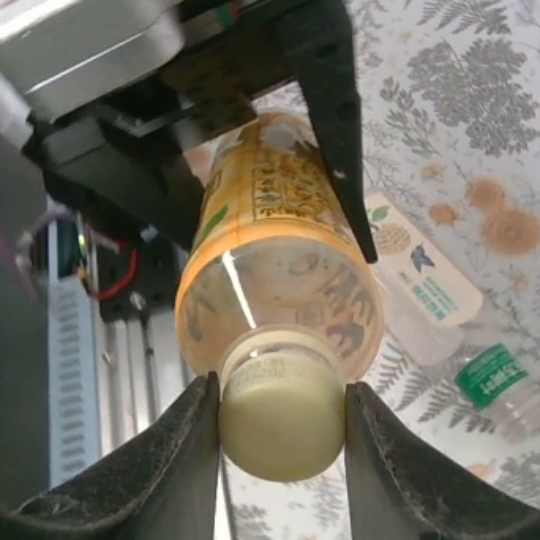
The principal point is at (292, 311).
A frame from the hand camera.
Compute the position of the green label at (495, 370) relative to the camera in cm. Axis convention: x right, y down, z forward. (12.8, 3.7, 39.3)
